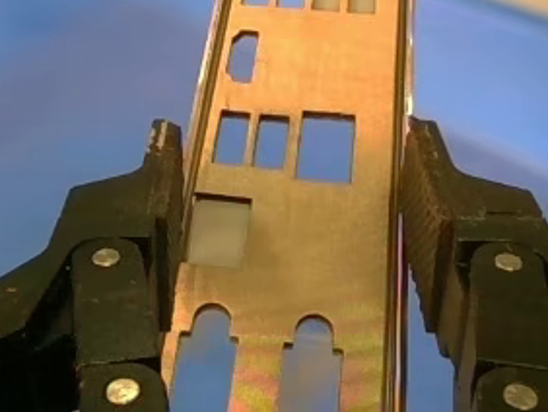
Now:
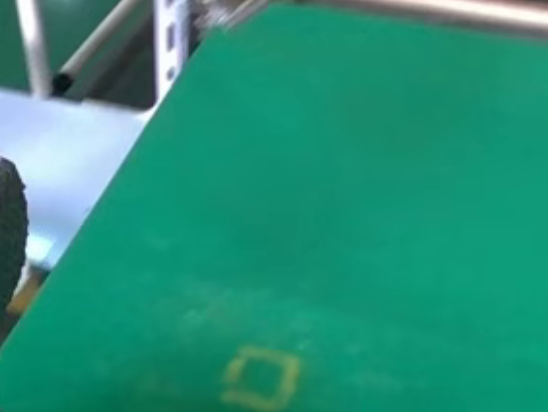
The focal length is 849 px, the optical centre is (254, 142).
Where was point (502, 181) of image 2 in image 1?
out of view
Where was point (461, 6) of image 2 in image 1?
out of view
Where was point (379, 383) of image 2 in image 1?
out of view
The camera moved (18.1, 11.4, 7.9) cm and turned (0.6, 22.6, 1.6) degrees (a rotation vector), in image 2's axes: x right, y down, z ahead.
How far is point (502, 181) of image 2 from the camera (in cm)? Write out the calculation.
Same point in image 1: out of view, so can't triangulate
Depth by eye ≈ 62.8 cm
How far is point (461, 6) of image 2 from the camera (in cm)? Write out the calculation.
Same point in image 1: out of view, so can't triangulate
Depth by eye ≈ 95.4 cm
